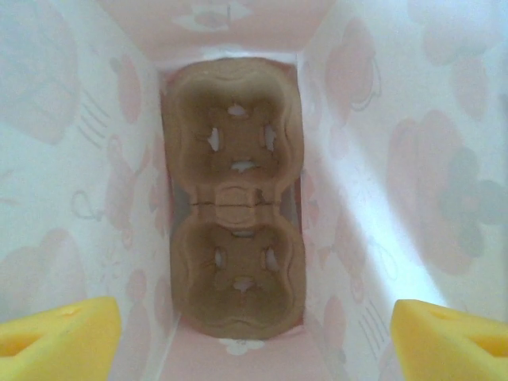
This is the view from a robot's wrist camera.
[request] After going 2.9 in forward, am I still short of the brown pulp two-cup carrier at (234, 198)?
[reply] yes
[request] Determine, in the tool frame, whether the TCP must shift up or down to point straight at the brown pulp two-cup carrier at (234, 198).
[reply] down
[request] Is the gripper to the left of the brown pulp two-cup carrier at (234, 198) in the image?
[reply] no
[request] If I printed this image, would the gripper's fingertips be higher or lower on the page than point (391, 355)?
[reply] higher
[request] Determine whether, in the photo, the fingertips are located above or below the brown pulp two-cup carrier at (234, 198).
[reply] below
